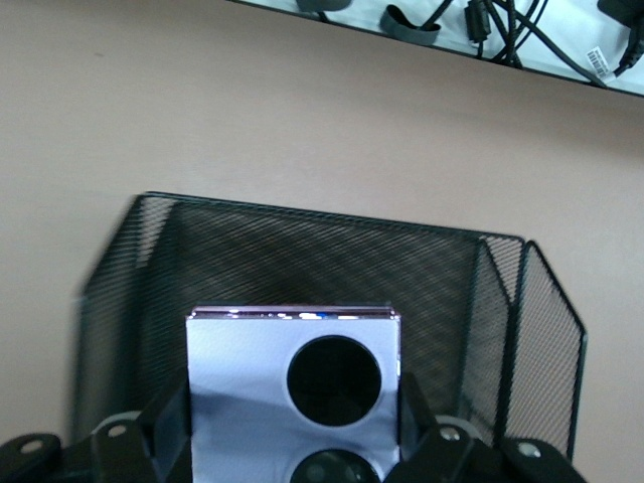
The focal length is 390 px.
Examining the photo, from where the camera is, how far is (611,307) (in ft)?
1.144

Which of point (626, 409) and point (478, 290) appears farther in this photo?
point (626, 409)

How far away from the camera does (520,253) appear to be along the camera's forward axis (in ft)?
0.859

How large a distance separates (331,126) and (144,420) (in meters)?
0.244

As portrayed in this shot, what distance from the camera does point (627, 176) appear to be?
34.3cm

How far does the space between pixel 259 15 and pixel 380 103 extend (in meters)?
0.113

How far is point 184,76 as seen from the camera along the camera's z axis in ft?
0.939

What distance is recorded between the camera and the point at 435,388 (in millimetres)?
324

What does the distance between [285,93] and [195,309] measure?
0.209 m

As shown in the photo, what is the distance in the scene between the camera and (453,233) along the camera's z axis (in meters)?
0.319

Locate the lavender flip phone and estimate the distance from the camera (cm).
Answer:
(294, 395), 13.6 cm

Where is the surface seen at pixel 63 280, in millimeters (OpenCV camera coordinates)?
(-190, 27, 282)

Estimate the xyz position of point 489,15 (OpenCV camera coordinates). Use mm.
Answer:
(136, -187, 317)

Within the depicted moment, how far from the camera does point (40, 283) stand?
0.917 ft

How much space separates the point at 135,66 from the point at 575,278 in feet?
1.306

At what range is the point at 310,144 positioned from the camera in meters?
0.302

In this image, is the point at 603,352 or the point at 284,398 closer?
the point at 284,398

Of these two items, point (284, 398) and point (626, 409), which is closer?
point (284, 398)
